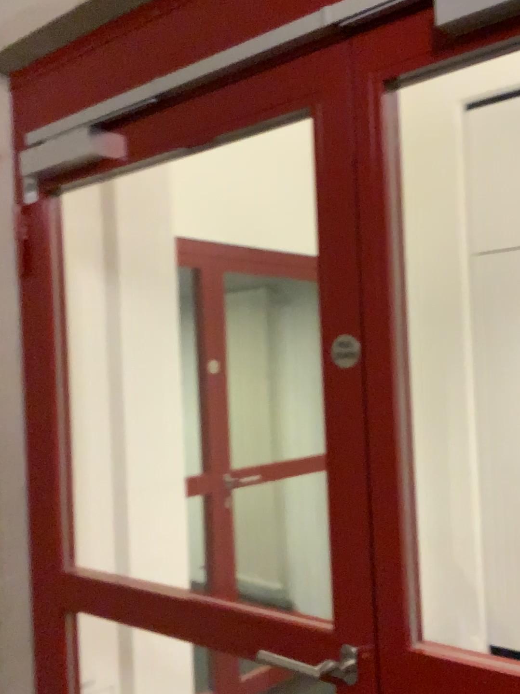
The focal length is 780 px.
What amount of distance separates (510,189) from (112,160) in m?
2.76

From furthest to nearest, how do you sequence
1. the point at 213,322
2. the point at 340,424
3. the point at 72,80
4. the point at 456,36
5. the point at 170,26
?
the point at 213,322, the point at 72,80, the point at 170,26, the point at 340,424, the point at 456,36

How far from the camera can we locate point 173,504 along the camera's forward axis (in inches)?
107

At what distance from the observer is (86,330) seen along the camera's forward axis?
2447 mm

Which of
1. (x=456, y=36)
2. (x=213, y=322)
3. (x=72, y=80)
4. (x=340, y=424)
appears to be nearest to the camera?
(x=456, y=36)

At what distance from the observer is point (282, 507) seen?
469cm

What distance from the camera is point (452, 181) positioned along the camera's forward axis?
4.16 metres

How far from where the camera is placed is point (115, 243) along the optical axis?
251 cm

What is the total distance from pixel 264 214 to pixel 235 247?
0.67 m

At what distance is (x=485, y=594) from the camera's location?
4.09m

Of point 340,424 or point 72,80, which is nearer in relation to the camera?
point 340,424

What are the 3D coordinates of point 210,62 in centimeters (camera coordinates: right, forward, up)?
(-10, 156, 56)

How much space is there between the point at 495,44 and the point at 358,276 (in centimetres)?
43

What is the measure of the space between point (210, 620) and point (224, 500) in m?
1.46

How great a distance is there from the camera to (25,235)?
2.04 metres

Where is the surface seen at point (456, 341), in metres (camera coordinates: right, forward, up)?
(1.05, 4.15, 0.03)

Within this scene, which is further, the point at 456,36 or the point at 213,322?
the point at 213,322

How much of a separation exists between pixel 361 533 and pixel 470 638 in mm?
3237

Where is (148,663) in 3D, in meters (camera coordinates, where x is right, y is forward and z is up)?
(-0.36, 2.48, -1.01)

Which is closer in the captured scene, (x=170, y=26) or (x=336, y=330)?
(x=336, y=330)

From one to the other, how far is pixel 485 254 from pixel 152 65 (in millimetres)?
2766

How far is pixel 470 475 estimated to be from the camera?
4.13m

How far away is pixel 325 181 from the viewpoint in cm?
138
